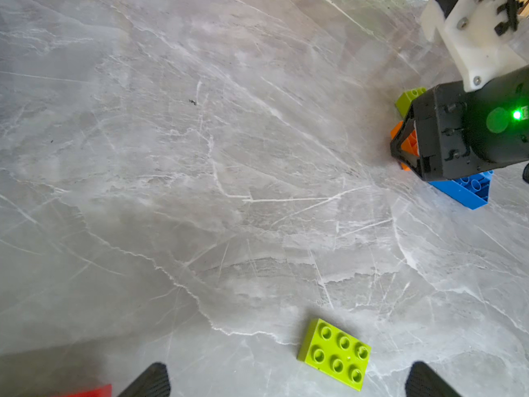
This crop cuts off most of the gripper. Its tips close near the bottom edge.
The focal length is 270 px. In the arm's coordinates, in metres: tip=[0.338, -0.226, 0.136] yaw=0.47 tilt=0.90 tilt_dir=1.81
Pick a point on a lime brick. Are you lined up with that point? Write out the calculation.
Lime brick: pixel (336, 353)
Spot straight below the gripper: (241, 362)
Gap right in the picture ≈ 0.068 m
Gap up in the picture ≈ 0.006 m
Picture right, in the arm's axes = (cos(yaw), sin(yaw)) = (cos(0.47), sin(0.47)) = (0.892, 0.453)
Picture up, in the arm's axes = (-sin(yaw), cos(yaw)) = (-0.453, 0.892)
Move = gap right × picture right + gap up × picture up = 0.068 × (0.892, 0.453) + 0.006 × (-0.453, 0.892) = (0.058, 0.036) m
New position = tip + move = (0.338, -0.226) + (0.058, 0.036) = (0.396, -0.190) m
Length of the move = √(0.058² + 0.036²) = 0.068 m
Lined up (within 0.02 m)? 0.068 ≥ 0.02, so no
